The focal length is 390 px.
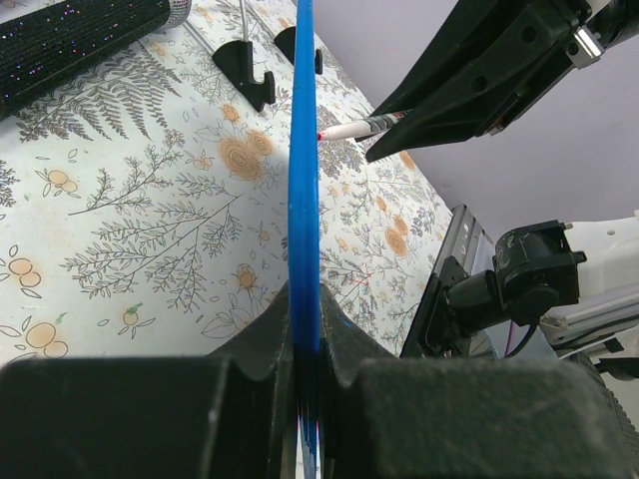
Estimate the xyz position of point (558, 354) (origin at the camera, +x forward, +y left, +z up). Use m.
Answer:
(0.709, -0.452, -0.204)

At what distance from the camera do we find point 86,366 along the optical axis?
3.3cm

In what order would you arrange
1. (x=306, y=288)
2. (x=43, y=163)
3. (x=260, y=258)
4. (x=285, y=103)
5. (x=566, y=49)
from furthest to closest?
(x=285, y=103)
(x=260, y=258)
(x=43, y=163)
(x=566, y=49)
(x=306, y=288)

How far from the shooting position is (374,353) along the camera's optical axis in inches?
3.22

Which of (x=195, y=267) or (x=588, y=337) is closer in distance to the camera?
(x=195, y=267)

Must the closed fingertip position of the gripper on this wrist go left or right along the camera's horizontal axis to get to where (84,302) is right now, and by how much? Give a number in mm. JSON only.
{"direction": "left", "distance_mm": 119}

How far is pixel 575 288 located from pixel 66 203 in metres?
0.432

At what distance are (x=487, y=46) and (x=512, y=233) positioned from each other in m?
0.259

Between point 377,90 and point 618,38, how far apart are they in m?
0.471

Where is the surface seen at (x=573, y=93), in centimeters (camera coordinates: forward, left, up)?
(56.5, -38.3, 21.9)

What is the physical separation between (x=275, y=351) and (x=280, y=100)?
1.350 feet

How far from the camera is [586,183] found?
2.004 ft

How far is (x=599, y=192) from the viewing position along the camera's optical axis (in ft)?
2.000

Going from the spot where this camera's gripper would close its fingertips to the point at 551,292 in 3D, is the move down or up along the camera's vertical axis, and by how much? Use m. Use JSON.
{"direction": "down", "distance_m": 0.030}

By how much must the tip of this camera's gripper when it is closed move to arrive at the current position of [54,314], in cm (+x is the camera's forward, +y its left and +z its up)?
(4.4, 12.7, -1.8)

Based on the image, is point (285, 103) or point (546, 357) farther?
point (546, 357)

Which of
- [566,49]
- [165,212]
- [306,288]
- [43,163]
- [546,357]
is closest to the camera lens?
[306,288]

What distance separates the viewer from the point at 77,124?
0.253m

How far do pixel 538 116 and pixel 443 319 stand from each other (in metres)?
0.376

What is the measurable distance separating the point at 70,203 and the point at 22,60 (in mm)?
80

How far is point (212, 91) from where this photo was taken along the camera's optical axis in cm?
36.9

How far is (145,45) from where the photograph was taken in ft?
1.097

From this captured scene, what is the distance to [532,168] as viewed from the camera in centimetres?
63.2

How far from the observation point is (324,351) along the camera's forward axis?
8.7 centimetres

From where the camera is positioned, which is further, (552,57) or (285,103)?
(285,103)

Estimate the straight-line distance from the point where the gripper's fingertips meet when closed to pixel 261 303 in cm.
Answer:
14.4

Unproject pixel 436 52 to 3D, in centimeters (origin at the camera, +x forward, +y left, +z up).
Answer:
(22.7, -7.3, 11.2)
